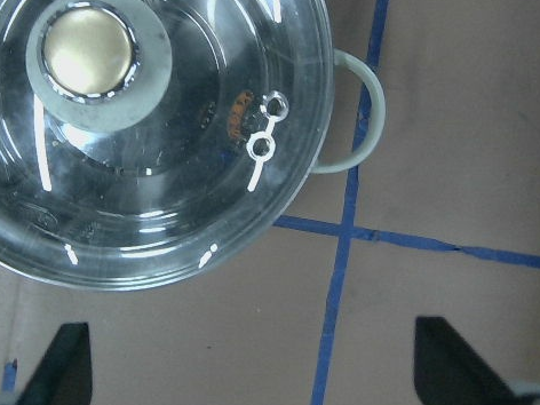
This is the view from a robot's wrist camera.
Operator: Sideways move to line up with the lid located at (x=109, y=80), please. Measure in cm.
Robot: Left: 5.6cm
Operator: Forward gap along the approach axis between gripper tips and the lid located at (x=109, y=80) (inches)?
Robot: ~3.0in
